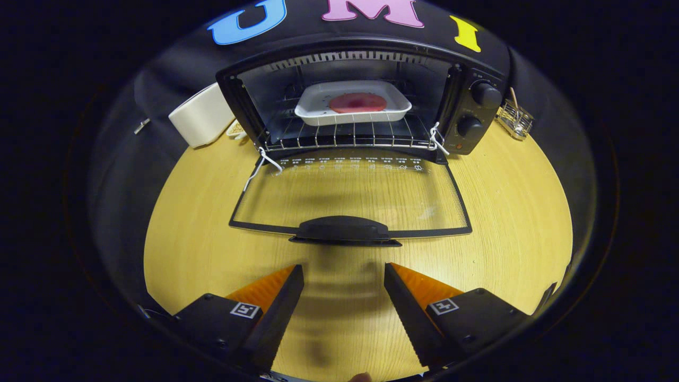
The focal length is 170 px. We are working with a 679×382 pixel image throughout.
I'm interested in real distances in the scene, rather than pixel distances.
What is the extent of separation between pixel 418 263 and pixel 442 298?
103mm

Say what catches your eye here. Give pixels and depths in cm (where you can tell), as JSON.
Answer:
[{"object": "black toaster oven", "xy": [472, 114], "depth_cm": 14.6}, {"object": "white rounded appliance", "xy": [201, 116]}, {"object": "white tray", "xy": [318, 109], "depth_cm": 19.4}, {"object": "wire rack", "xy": [345, 138]}, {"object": "small wire holder", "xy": [514, 119]}]

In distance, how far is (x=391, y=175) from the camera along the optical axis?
241 millimetres

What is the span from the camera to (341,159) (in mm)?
260

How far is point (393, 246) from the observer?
7.38 inches

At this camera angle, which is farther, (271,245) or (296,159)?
(296,159)

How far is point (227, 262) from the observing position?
0.193m

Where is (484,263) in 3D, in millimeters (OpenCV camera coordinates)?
(181, 97, 153)

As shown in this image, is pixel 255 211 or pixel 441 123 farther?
pixel 255 211

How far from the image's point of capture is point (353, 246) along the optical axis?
191 mm

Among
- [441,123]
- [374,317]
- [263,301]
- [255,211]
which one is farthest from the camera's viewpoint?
[255,211]

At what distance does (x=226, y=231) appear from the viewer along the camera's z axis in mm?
217

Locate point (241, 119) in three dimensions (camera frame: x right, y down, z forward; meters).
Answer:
(-0.138, -0.120, 0.180)

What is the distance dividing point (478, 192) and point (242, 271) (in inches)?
14.46

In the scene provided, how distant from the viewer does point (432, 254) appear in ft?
0.582

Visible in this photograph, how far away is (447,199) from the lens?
213 mm

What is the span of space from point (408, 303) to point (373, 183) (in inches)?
7.18

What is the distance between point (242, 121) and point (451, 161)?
0.329m
